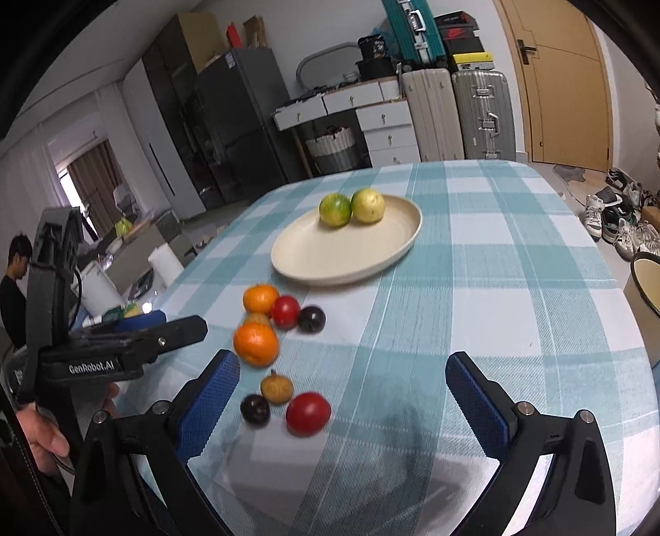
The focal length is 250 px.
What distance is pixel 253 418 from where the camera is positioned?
0.148m

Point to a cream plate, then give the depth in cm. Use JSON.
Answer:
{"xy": [330, 252], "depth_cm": 29.7}

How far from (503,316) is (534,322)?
0.090 ft

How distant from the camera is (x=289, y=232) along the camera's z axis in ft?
1.102

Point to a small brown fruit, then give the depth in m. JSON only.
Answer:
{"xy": [277, 386], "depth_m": 0.163}

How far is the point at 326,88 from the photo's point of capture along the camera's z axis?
53.68 inches

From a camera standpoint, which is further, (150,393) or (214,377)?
(150,393)

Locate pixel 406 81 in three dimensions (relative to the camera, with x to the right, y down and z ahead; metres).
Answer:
(0.370, -1.175, 1.076)

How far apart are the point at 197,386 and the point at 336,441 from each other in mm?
102

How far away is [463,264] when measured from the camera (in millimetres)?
222

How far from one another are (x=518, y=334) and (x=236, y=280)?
321 mm

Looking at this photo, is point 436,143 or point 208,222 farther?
point 208,222

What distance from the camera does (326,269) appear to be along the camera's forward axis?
10.82 inches

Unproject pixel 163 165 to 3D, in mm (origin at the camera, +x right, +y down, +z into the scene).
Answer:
(-1854, -1243, 1934)

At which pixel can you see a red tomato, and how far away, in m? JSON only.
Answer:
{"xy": [308, 413], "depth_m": 0.138}

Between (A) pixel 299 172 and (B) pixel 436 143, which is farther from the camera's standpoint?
(A) pixel 299 172

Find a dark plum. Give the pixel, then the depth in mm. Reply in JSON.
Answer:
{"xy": [255, 410], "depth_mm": 150}

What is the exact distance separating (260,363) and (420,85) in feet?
5.142

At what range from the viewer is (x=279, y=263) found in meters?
0.287

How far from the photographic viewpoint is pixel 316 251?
0.305 m

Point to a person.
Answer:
(12,287)

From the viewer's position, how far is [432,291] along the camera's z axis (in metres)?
0.211
